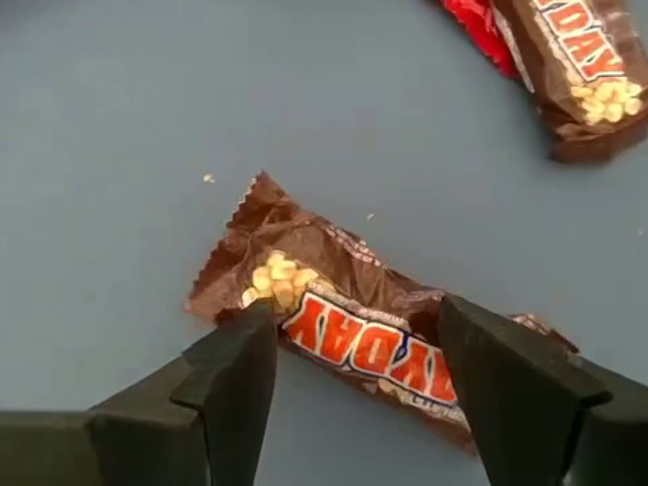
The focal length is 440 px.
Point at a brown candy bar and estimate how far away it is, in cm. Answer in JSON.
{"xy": [589, 73], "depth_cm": 13.3}
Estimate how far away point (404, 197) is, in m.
0.14
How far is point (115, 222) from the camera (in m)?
0.13
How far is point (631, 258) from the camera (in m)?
0.14
